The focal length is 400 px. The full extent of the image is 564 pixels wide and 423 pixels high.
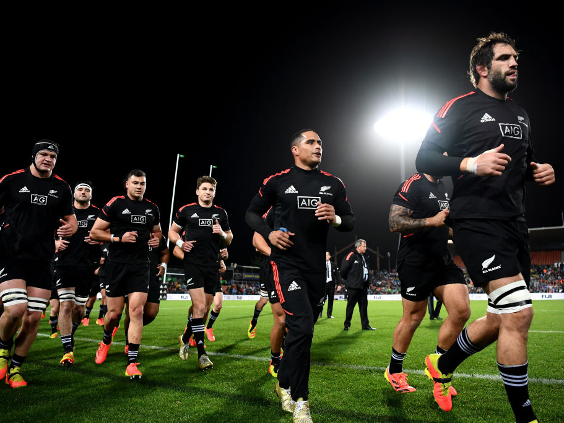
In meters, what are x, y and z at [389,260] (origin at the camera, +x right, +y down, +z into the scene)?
(18.35, 8.40, 68.47)

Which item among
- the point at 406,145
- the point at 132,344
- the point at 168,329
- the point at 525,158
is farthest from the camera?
the point at 406,145

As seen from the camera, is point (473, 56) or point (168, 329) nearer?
point (473, 56)

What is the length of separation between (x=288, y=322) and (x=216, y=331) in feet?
23.9

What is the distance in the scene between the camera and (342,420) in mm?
3273

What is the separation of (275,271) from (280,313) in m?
1.26

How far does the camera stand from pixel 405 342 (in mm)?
4446

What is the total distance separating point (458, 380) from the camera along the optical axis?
4.65m

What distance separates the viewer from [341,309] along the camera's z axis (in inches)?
811

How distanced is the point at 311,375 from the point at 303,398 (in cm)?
186

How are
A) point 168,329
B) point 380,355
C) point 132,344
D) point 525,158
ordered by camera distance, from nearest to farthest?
point 525,158 → point 132,344 → point 380,355 → point 168,329

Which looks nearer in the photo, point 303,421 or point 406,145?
point 303,421

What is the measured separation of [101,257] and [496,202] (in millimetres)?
10025

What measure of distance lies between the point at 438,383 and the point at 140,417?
8.71 feet

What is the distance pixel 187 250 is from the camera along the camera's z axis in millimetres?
6544

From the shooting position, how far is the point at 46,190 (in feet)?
16.3

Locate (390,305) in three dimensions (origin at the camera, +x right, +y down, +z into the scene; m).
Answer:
(6.72, 5.77, 24.63)

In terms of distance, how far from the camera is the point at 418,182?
477 cm

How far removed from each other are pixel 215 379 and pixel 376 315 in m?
12.3

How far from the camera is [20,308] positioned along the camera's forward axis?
4499mm

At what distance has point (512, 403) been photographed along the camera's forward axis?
8.47 ft

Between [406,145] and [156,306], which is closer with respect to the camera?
[156,306]

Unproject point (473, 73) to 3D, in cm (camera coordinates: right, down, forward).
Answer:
(159, -115, 334)
